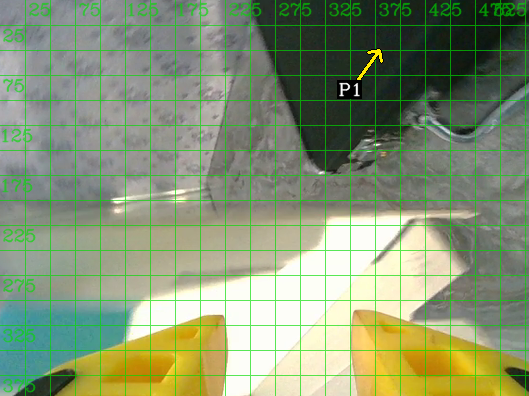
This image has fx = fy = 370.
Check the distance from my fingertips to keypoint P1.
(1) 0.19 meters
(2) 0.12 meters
1

